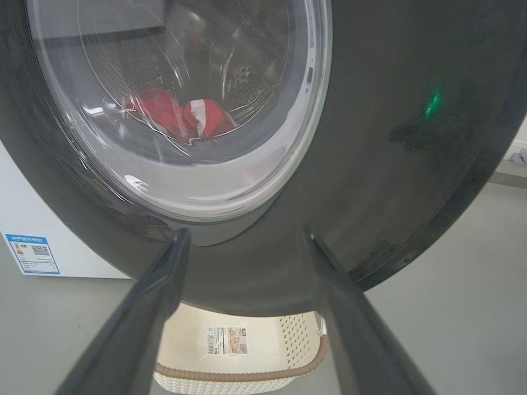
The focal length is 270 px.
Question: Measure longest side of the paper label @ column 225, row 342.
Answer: 0.083 m or so.

